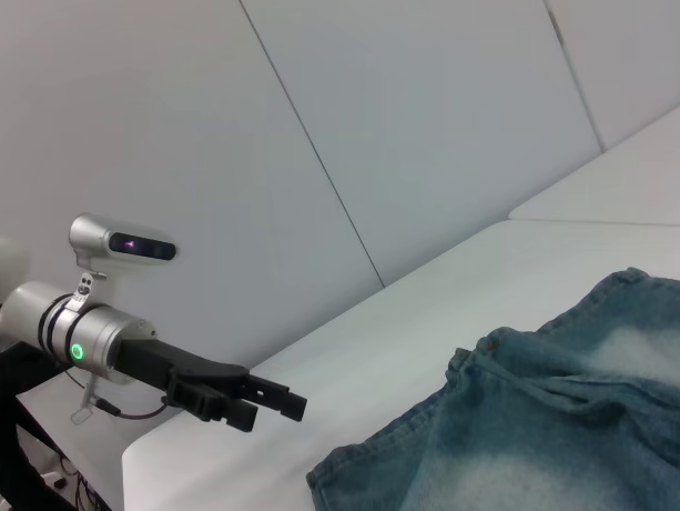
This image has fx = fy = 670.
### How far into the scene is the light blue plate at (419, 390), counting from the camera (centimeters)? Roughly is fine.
I don't see the light blue plate anywhere in the frame.

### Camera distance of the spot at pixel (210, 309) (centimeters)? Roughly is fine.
About 88 cm.

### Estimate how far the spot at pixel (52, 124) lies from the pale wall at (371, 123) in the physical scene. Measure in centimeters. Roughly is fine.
About 39 cm.

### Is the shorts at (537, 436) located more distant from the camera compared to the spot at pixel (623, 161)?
No.

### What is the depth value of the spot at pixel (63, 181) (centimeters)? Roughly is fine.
About 80 cm.

